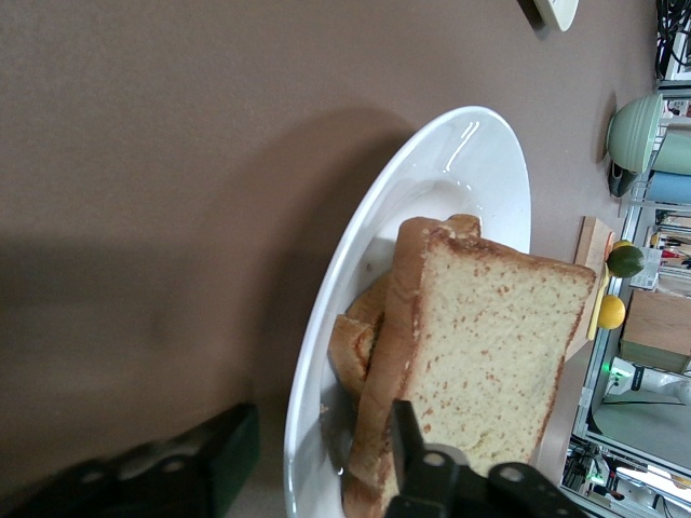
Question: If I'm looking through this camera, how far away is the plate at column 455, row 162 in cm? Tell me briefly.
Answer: 19.1 centimeters.

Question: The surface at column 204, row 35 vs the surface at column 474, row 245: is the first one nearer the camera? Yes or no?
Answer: yes

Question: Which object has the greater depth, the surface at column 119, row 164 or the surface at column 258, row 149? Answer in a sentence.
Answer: The surface at column 258, row 149 sits farther back.

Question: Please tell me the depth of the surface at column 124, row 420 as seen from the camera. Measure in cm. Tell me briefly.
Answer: Approximately 11.3 centimeters.

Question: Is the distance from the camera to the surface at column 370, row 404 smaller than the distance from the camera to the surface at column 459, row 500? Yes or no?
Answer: no

